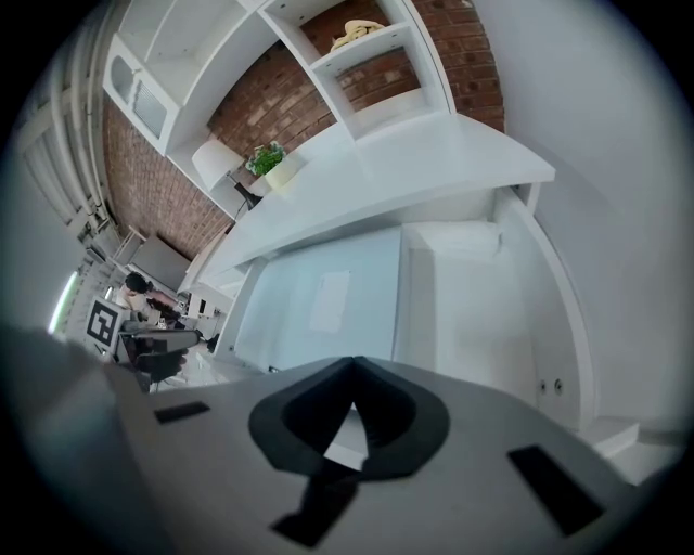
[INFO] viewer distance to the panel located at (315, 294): 24.1 centimetres
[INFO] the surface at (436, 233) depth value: 23.0 centimetres
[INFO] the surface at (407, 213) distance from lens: 22.5 centimetres
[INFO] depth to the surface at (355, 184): 24.2 centimetres
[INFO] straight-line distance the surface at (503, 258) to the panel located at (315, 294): 27.5 centimetres
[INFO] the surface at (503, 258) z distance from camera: 17.5 centimetres
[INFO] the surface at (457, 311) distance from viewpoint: 18.1 centimetres
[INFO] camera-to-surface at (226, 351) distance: 30.0 centimetres
